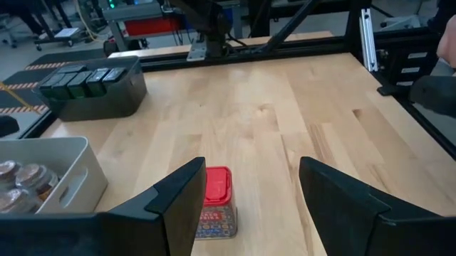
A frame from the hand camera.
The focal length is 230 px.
> what's the side-to-side gap from the fingers to the red-lidded spice box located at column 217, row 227
Answer in cm.
left 2.4
> Which way should I jog the tool to line it up with the dark bin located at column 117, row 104, left or right?
left
> In the gripper's camera frame: up or down to point at the red-lidded spice box?
down
> Tell me how much farther the gripper must advance to line up with the red-lidded spice box. Answer in cm. Leave out the unit.
10.9
> how far do I still have to push forward to be even with the dark bin
Answer in cm. Leave out the unit.
36.4
